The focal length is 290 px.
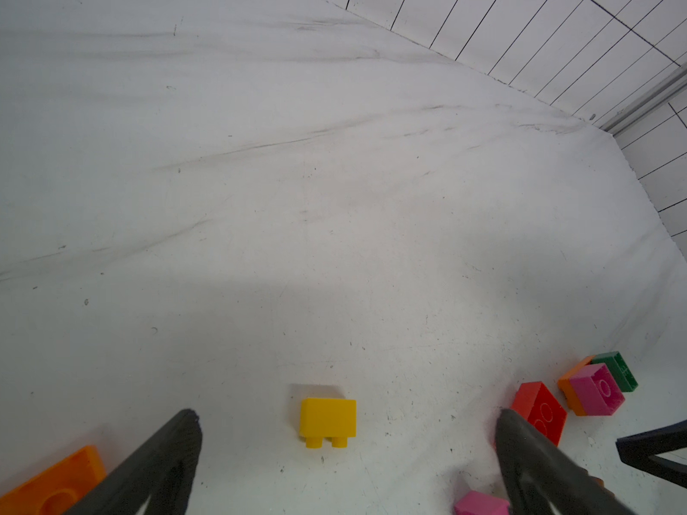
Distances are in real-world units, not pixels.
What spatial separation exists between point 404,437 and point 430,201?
209mm

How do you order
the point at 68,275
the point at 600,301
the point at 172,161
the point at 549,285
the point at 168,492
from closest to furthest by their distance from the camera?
the point at 168,492, the point at 68,275, the point at 172,161, the point at 549,285, the point at 600,301

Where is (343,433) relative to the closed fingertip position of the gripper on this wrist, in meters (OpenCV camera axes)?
(-0.001, 0.045, 0.073)

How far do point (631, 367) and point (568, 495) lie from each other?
39.7 centimetres

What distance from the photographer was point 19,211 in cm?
16.3

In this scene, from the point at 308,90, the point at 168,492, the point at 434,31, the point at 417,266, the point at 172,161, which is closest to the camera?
the point at 168,492

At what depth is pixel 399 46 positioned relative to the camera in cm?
41.4

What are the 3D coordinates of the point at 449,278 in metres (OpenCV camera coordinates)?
(0.100, 0.019, 0.271)

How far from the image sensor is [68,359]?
0.480 feet

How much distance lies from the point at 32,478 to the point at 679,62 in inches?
38.87

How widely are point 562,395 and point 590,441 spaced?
0.04m

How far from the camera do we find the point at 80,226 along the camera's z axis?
0.562 ft

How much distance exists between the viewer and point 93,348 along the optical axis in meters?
0.15

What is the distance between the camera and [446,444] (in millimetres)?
206

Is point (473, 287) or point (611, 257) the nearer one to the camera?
point (473, 287)

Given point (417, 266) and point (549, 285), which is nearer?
point (417, 266)

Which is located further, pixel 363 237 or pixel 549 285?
pixel 549 285

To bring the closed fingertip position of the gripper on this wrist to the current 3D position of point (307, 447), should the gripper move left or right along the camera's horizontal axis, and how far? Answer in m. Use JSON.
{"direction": "left", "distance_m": 0.021}

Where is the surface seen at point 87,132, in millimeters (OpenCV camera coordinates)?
(-170, -78, 194)

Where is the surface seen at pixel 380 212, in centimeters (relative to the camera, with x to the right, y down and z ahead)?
(3.6, -3.9, 27.1)

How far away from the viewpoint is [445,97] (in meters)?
0.41

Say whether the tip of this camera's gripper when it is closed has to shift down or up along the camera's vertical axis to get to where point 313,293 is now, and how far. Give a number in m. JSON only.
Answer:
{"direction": "up", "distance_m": 0.026}

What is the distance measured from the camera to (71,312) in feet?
0.51

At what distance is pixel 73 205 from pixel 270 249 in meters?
0.12

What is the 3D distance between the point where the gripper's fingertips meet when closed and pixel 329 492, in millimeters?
105

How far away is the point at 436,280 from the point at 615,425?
229 millimetres

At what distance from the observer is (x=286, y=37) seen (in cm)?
32.1
